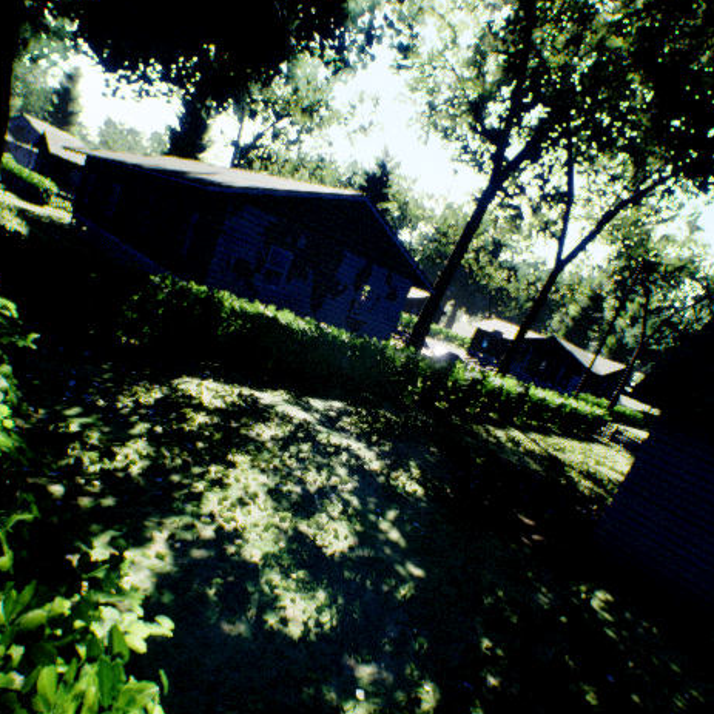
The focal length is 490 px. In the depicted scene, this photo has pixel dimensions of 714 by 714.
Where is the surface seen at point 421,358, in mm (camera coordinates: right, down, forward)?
(2355, 131, 18185)

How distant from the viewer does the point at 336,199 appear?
20.1 meters

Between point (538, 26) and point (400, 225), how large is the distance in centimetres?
4502

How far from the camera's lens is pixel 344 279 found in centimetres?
2171

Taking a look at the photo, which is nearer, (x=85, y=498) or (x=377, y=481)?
(x=85, y=498)

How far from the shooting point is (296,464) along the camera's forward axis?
28.4 feet

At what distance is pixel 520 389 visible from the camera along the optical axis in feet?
78.3

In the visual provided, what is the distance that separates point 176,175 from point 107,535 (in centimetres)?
1632

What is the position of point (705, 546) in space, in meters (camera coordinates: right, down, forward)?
(6.48, 3.56, 9.06)

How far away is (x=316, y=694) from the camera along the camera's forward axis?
3.97 meters

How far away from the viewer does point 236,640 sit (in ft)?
13.8

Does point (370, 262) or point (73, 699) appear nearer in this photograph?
point (73, 699)

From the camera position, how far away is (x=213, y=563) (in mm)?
5127

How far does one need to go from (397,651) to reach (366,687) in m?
0.65

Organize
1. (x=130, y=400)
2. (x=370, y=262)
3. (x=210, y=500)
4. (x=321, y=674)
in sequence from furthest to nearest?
1. (x=370, y=262)
2. (x=130, y=400)
3. (x=210, y=500)
4. (x=321, y=674)

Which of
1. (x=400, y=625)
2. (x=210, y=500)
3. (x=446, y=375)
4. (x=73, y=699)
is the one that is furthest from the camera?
(x=446, y=375)

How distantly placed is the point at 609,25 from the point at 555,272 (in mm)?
10279

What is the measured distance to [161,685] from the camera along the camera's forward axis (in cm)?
351

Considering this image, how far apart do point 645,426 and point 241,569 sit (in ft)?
234

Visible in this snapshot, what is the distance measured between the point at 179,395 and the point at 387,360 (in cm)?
883

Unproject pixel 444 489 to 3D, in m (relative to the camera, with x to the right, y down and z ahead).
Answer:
(1.87, 2.87, 10.39)

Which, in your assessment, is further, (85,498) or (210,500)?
(210,500)

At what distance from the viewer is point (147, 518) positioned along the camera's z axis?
5447mm
